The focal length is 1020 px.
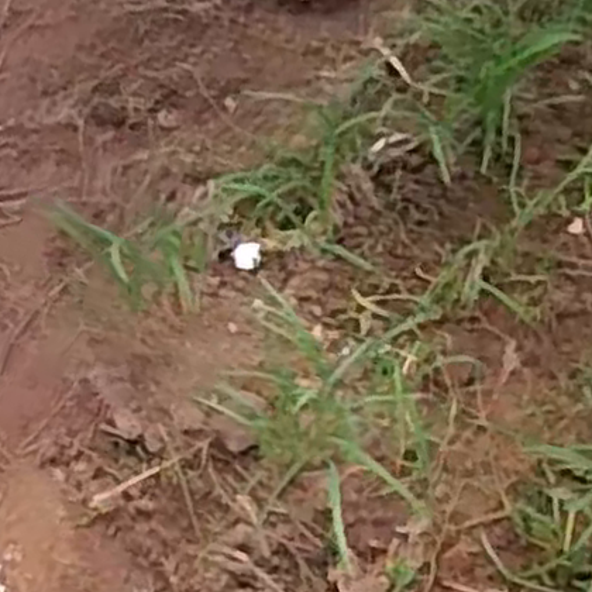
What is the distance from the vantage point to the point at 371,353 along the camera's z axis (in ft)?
4.281

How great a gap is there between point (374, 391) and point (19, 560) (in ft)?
1.642

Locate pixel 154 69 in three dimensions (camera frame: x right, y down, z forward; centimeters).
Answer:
(-22.8, -36.1, 165.9)

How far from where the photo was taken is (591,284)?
1.461 meters

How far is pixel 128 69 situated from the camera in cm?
166.5

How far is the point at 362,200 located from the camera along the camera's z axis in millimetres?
1487

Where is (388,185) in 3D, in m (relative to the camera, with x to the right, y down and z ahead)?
(0.133, -0.159, 1.502)

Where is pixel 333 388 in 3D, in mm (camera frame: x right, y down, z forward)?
(48, 119, 1310)

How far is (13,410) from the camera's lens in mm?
1383

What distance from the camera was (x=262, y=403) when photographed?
1265mm

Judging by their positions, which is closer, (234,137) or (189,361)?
(189,361)

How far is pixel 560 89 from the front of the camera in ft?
5.179

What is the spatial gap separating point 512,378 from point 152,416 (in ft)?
1.599

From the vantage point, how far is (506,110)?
1.530 metres

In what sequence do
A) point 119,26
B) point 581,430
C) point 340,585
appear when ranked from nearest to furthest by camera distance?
point 340,585 < point 581,430 < point 119,26

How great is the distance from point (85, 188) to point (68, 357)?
0.312 meters

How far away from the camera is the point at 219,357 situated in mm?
1289

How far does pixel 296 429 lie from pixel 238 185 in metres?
0.403

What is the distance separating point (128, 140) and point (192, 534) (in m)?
0.650

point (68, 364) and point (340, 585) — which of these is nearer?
point (340, 585)

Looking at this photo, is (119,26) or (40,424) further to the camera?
(119,26)

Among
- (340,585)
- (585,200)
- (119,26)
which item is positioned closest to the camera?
(340,585)

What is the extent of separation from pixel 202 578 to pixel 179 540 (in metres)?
0.059
